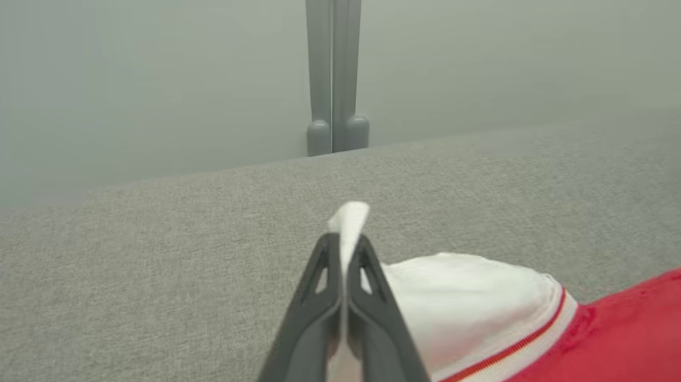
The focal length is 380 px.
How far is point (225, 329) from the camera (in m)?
0.190
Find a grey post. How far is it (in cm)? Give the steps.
Location: (340, 52)
Edge pixels: (308, 57), (357, 56)
Apparent size = √((357 - 308)² + (57 - 56)²) = 49 px
Actual size ≈ 7.3 cm
Distance from the camera = focal length × actual size / apparent size = 380 × 7.3 / 49 = 56.6 cm
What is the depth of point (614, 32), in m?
0.620
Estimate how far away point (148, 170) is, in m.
0.589
